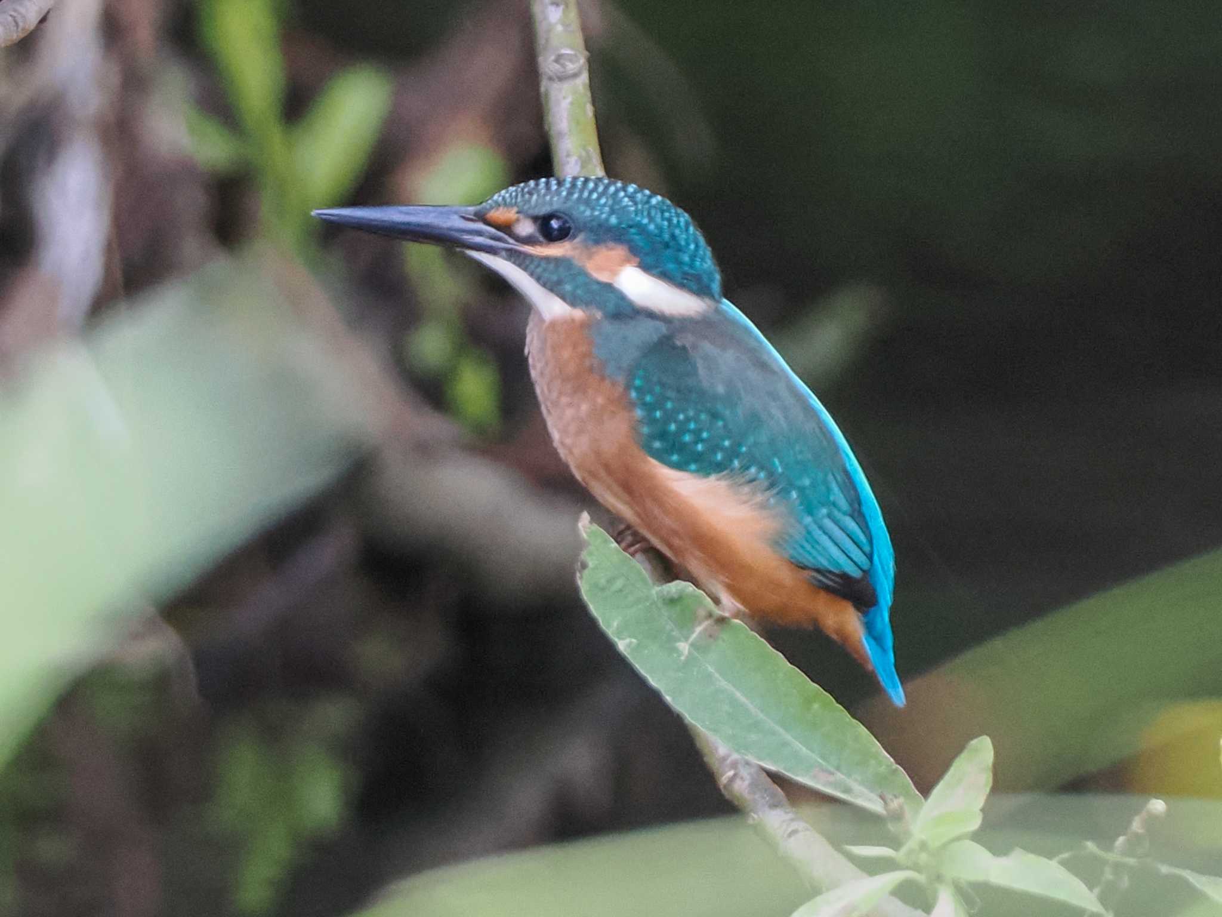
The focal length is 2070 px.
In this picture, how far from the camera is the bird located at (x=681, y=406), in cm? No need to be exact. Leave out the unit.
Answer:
43
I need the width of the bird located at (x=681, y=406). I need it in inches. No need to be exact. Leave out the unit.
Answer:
2
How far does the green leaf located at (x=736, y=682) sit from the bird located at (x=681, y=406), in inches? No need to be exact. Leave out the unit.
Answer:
4
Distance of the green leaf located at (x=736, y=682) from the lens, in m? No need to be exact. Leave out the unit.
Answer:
0.34
